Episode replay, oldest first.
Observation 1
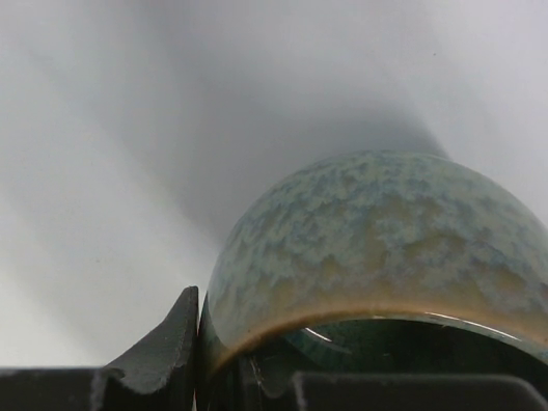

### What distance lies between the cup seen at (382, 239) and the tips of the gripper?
3 inches

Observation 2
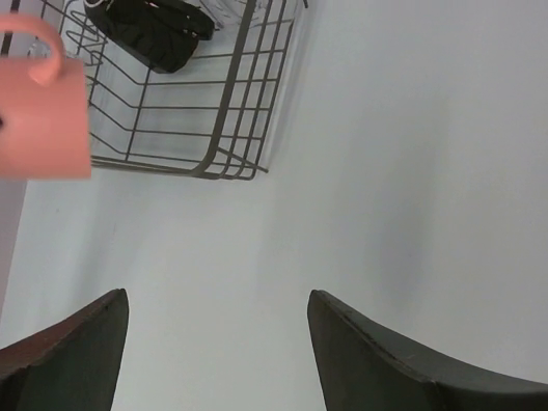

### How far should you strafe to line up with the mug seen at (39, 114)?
4 inches left

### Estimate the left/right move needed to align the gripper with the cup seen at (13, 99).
5 inches left

